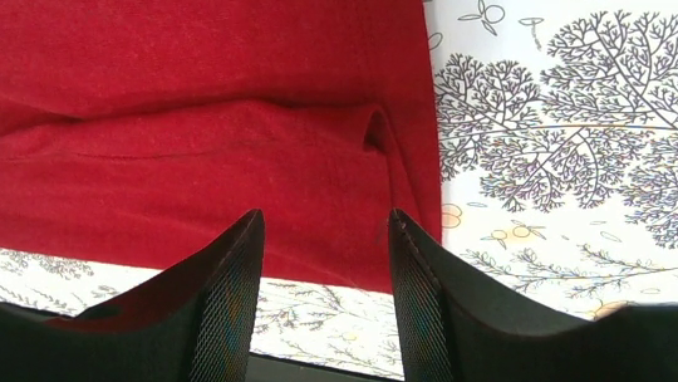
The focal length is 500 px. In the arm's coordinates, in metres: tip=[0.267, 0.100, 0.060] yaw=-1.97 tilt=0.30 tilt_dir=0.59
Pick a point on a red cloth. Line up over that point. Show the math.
Red cloth: at (176, 37)
Where the gripper would land: (351, 145)
Gap right in the image ≈ -0.067 m
Gap up in the image ≈ 0.029 m
Image right, in the arm's axes = (cos(yaw), sin(yaw)) = (cos(-1.97), sin(-1.97)) = (-0.389, -0.921)
Image up, in the arm's axes = (-sin(yaw), cos(yaw)) = (0.921, -0.389)
Move = gap right * image right + gap up * image up = -0.067 * (-0.389, -0.921) + 0.029 * (0.921, -0.389) = (0.053, 0.050) m
Goal = tip + move = (0.267, 0.100) + (0.053, 0.050) = (0.320, 0.150) m
Distance to move = sqrt(0.053^2 + 0.050^2) = 0.073 m
Lined up before the move (within 0.02 m)? 0.073 >= 0.02, so no
